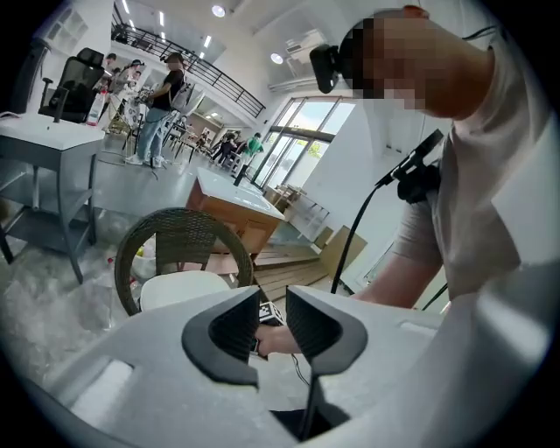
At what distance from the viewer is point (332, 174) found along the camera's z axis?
2989mm

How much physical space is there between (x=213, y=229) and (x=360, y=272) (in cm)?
274.6

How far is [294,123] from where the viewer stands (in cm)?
446.4

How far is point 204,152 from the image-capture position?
14.340 feet

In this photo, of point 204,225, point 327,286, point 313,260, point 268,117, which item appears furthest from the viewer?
point 268,117

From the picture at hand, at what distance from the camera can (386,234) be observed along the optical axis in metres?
2.122

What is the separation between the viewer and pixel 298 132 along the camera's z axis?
4.222 m

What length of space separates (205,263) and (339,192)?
2980 mm

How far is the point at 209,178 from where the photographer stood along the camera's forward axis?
0.739m

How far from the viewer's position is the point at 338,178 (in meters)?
2.896

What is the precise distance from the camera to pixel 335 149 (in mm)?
3019

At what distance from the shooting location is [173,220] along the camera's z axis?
46.5 centimetres

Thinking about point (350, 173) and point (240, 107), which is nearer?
point (350, 173)

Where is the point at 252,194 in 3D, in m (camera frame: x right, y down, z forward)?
(-0.209, -0.226, 1.047)

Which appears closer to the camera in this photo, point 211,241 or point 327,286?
point 211,241

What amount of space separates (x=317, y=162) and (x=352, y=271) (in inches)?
122.31

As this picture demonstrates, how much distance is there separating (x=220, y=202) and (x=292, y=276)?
136.3 centimetres

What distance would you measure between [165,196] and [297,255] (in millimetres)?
2143

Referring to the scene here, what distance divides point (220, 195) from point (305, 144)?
4332mm

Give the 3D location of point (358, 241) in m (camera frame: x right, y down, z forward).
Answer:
(1.605, 0.374, 2.395)

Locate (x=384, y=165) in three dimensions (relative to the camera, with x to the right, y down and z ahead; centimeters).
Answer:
(227.4, -121.4, 224.6)

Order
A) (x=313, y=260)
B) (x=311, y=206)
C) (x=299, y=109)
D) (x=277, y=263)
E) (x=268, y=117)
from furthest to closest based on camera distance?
(x=268, y=117) → (x=299, y=109) → (x=311, y=206) → (x=313, y=260) → (x=277, y=263)

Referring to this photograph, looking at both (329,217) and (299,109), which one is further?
(299,109)
